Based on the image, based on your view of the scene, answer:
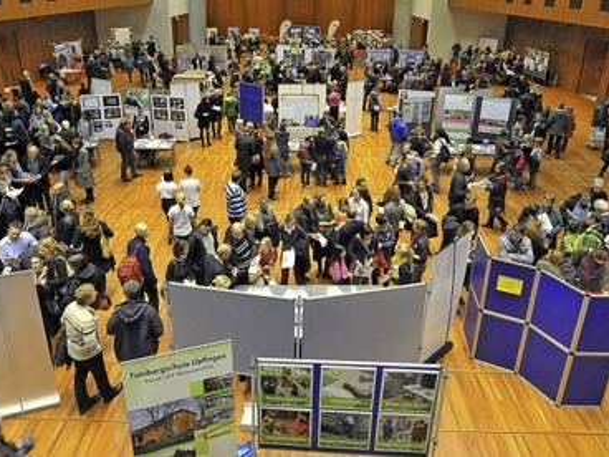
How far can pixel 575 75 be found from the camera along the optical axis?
24519 millimetres

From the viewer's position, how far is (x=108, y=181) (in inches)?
541

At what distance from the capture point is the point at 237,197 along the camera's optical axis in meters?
9.72

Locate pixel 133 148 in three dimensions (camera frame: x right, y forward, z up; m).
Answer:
(-4.00, 13.35, 1.87)

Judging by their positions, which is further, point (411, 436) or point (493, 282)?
point (493, 282)

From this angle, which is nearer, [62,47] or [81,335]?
[81,335]

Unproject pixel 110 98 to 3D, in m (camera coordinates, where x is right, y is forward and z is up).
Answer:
(-5.17, 15.19, 3.45)

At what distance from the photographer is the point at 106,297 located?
7930mm

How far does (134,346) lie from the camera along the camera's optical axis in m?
5.86

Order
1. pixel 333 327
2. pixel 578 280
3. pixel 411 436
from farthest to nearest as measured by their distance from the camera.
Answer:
pixel 578 280
pixel 333 327
pixel 411 436

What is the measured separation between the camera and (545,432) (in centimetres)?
633

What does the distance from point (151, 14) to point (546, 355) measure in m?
29.0

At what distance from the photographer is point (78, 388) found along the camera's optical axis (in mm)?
6182

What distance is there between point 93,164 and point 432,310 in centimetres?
1090

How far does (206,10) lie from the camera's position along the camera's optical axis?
38125mm

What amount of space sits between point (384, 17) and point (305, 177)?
28.1 metres

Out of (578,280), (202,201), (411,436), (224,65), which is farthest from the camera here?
(224,65)

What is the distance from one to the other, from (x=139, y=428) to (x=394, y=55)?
77.6 feet

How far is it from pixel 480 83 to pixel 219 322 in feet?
66.8

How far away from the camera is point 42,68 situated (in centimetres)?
2324

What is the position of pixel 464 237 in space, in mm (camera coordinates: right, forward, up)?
(1830, 6652, -105)

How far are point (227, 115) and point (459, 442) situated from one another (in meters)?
12.7
